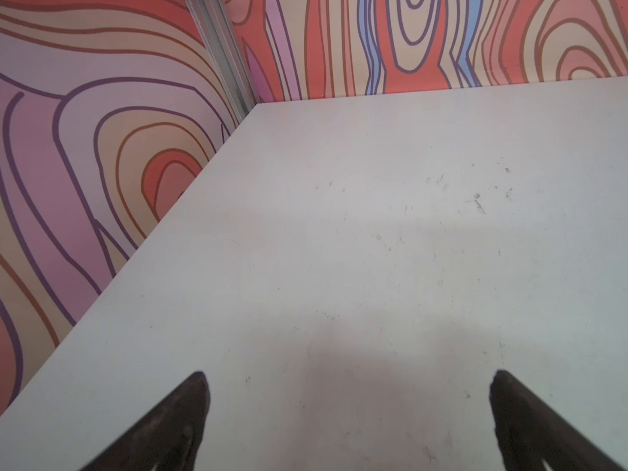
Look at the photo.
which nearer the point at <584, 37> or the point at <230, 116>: point at <584, 37>
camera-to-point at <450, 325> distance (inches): 6.7
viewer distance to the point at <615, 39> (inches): 11.4
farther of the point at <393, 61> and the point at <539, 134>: point at <393, 61>
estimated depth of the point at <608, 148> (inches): 8.8
